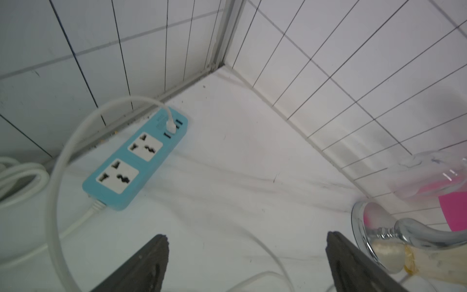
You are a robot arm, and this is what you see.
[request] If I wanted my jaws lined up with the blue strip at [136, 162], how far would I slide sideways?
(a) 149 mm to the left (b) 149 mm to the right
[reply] a
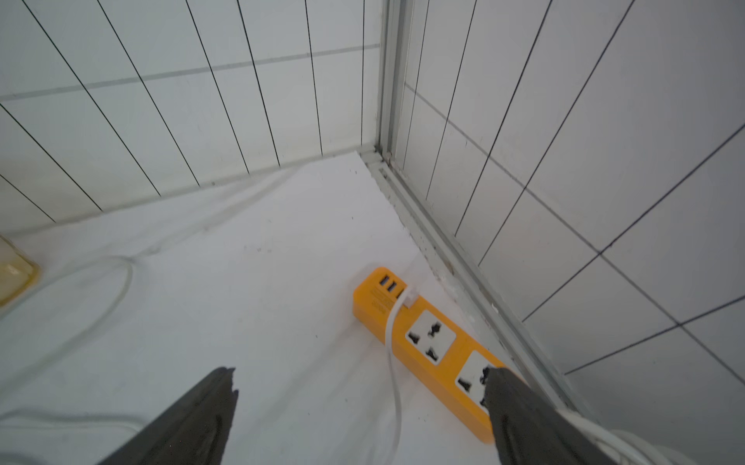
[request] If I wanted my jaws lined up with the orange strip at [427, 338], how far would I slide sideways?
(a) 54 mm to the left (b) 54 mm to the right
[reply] b
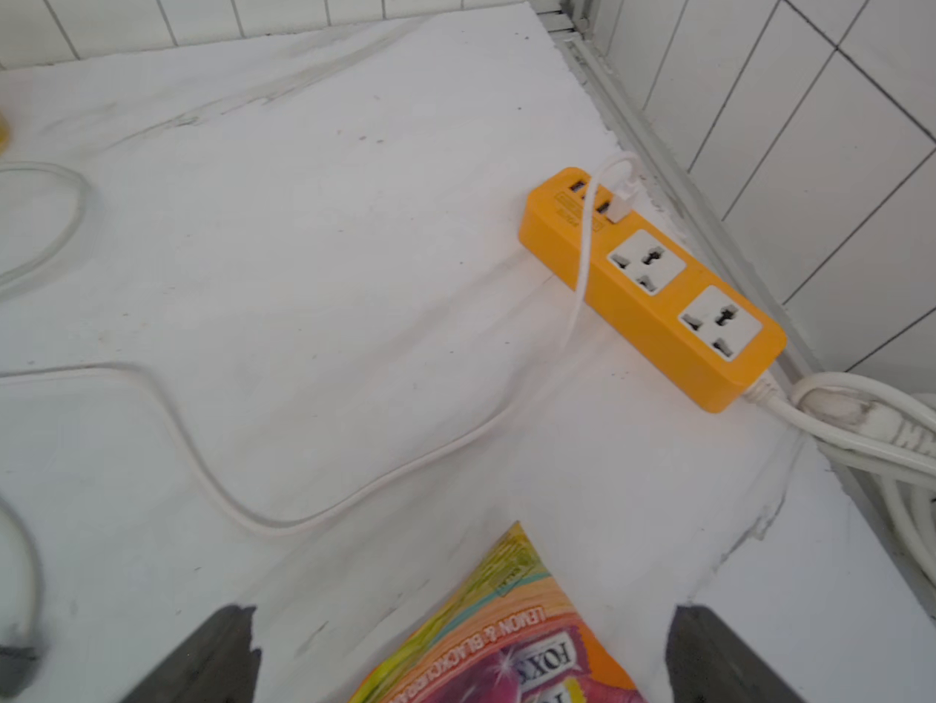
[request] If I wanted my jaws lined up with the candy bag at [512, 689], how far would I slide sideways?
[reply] 16 mm to the right
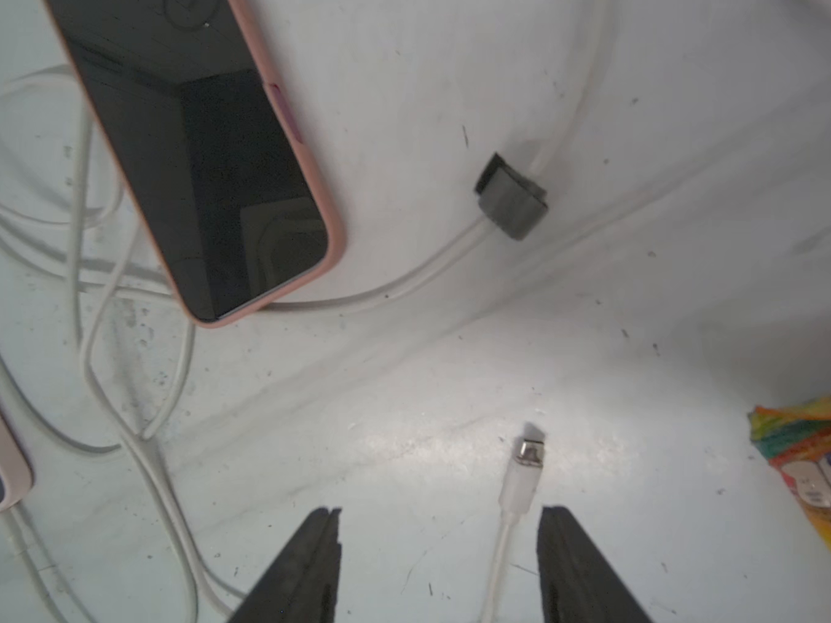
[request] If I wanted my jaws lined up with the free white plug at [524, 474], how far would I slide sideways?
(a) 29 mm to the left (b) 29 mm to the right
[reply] b
